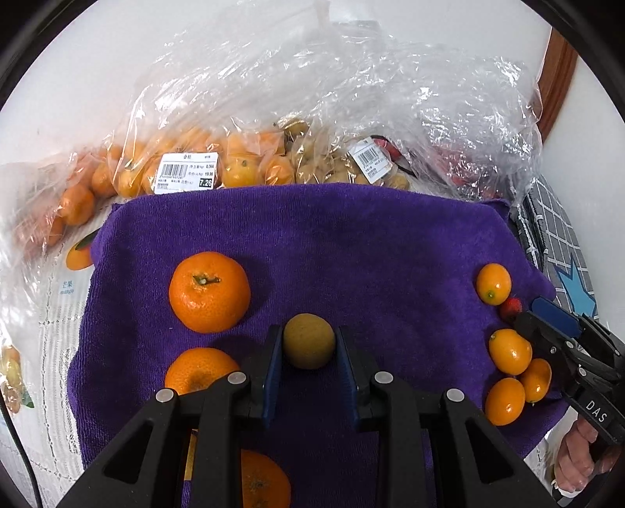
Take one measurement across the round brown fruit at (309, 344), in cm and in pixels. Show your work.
Real size ~ 2.9 cm
Endpoints: (309, 313), (309, 370)
Size in pixels = 370 - 313 = 57 px
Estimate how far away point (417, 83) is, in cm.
17.0
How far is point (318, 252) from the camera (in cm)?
16.1
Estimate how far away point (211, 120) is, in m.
0.168
